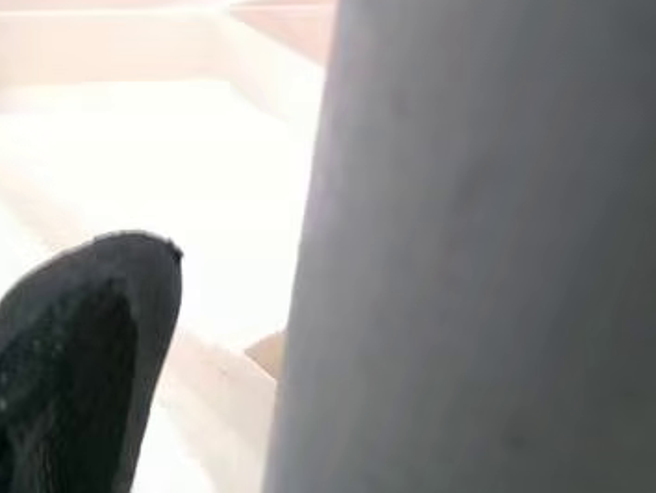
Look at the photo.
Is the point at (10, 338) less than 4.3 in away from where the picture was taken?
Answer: Yep
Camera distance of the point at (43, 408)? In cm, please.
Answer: It's roughly 6.9 cm from the lens.
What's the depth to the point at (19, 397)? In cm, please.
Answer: Approximately 6.7 cm.
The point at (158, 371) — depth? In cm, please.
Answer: It's roughly 9.4 cm from the lens.
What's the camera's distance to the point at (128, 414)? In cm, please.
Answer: Somewhere near 8.2 cm.
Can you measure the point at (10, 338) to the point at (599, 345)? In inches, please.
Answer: Close to 2.0 in.
